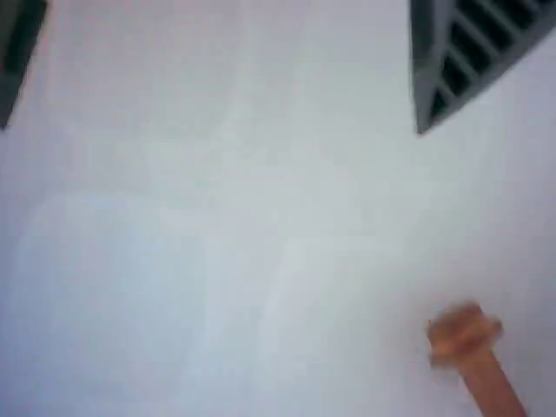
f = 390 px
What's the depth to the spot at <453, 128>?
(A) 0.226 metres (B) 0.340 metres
(A) 0.226 metres
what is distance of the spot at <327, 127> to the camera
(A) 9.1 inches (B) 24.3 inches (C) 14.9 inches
(A) 9.1 inches
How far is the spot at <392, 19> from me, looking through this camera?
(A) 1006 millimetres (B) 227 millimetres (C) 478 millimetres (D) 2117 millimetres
(B) 227 millimetres
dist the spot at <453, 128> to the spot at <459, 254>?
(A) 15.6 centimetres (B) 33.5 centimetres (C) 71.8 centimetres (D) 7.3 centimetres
(D) 7.3 centimetres
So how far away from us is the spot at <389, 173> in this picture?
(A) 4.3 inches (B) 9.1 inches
(B) 9.1 inches
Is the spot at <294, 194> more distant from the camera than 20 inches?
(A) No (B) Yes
(A) No
